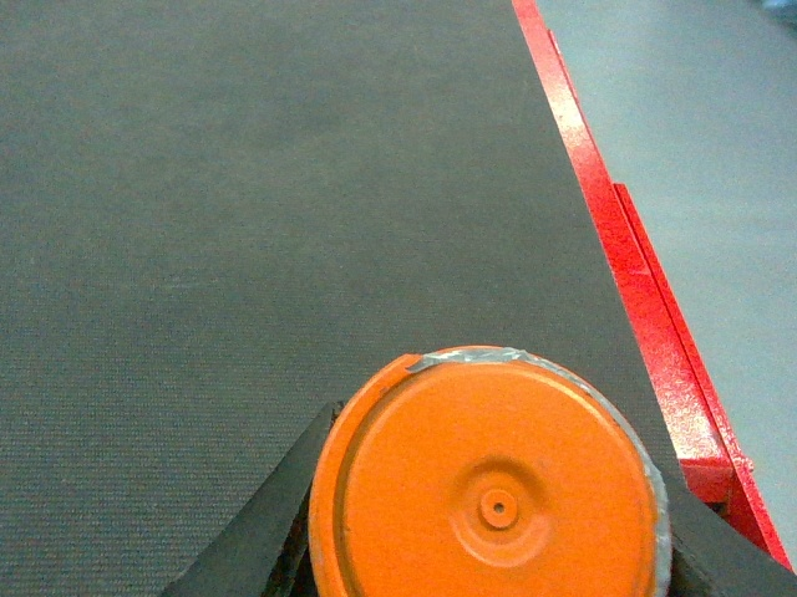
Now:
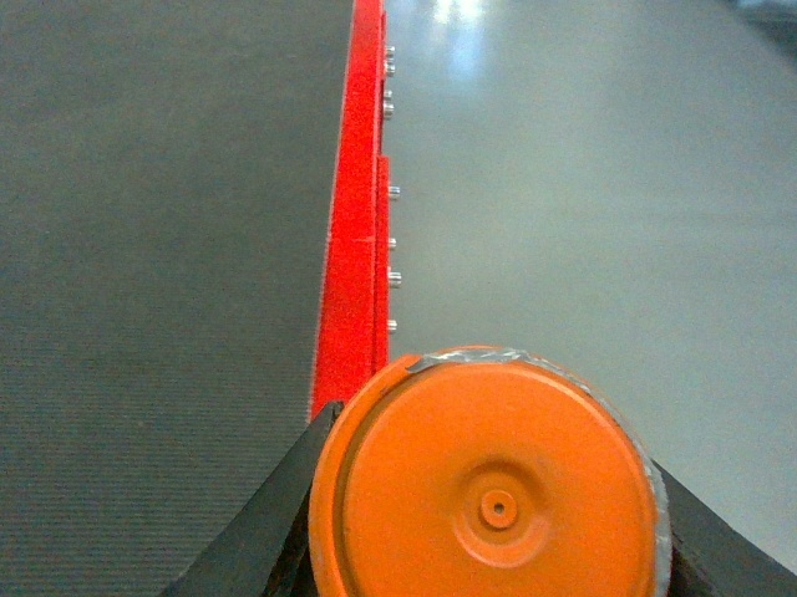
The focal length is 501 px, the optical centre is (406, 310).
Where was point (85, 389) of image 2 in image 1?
hidden
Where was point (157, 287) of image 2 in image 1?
[478, 325]
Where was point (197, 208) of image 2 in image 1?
[475, 240]
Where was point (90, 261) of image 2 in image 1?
[400, 297]
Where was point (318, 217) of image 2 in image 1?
[595, 250]
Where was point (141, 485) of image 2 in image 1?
hidden
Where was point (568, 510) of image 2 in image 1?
on the gripper
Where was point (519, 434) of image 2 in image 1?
moved
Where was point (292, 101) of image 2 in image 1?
[510, 126]
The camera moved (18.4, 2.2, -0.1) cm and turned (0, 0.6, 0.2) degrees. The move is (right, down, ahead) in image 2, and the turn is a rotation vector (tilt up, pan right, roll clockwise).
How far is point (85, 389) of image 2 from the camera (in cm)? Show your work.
Same point in image 1: hidden, so can't triangulate
Depth ≈ 24.9 cm
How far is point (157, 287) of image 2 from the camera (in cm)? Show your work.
Same point in image 1: (478, 325)
Lens distortion: small
Without the rotation = (478, 325) rotated by (0, -0.6, -0.2) degrees = (473, 325)
Shift in x = 473 − 157 = 316 px
Pixels from centre = 473 − 406 = 67 px
Depth = (focal length × move right − pixels from centre × move ahead) ÷ shift = (501 × 18.4 − 67 × (-0.1)) ÷ 316 = (9218.4 − (-6.7)) ÷ 316 = 9225.1 ÷ 316 = 29.2 cm
